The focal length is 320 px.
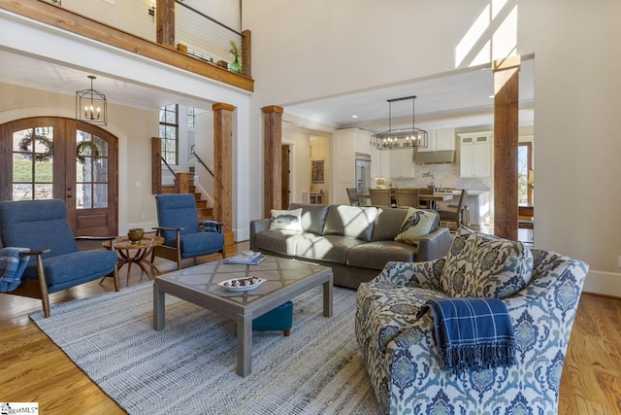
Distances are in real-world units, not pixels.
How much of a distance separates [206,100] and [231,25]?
2.19 meters

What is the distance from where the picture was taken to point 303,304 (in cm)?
301

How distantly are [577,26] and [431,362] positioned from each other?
396 cm

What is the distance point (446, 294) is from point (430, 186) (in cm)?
739

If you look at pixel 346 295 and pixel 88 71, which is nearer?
pixel 346 295

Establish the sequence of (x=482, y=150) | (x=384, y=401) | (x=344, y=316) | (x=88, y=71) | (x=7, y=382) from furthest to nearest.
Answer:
(x=482, y=150)
(x=88, y=71)
(x=344, y=316)
(x=7, y=382)
(x=384, y=401)

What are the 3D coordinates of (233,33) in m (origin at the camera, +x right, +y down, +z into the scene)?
(-1.48, -3.33, 6.11)

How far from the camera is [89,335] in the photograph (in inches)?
93.8

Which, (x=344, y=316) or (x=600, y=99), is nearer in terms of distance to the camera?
(x=344, y=316)

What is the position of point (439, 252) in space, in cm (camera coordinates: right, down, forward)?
(131, 46, 325)

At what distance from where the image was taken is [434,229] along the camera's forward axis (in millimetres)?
3445

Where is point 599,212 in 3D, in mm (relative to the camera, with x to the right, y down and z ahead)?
(2999, 50, 3307)

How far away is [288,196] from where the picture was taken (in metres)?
8.85

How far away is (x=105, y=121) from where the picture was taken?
6.16m

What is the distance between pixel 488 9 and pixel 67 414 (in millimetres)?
5329

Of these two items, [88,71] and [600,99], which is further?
[88,71]

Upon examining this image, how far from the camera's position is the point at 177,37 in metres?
6.16

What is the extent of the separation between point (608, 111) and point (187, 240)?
16.0ft

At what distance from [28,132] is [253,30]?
4384 mm

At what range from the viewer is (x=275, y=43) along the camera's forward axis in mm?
5867

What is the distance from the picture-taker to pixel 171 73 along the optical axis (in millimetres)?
4922

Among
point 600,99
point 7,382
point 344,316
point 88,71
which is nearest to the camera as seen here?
point 7,382

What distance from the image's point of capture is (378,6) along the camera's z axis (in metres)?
4.64
